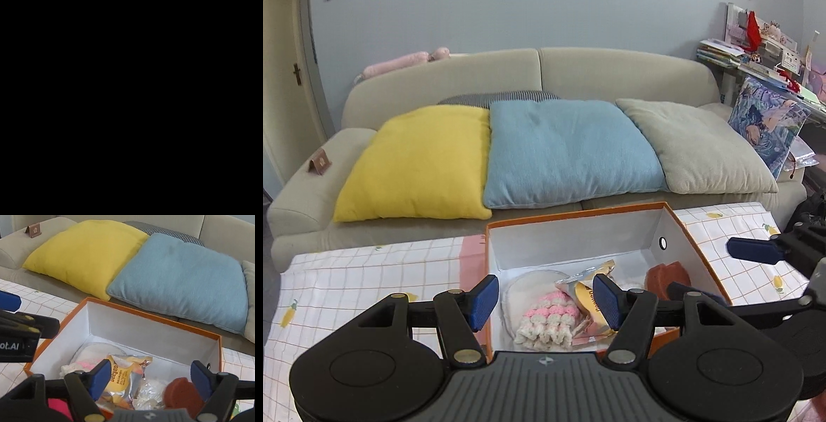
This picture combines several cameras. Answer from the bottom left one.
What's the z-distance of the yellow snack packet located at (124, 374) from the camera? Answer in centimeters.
29.4 centimeters
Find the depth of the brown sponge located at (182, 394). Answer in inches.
11.0 inches
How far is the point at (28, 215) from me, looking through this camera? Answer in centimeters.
211.5 centimeters
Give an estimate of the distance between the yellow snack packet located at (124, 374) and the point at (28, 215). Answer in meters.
2.728 meters
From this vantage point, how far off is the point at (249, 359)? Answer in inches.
16.8 inches
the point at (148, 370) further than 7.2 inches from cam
yes
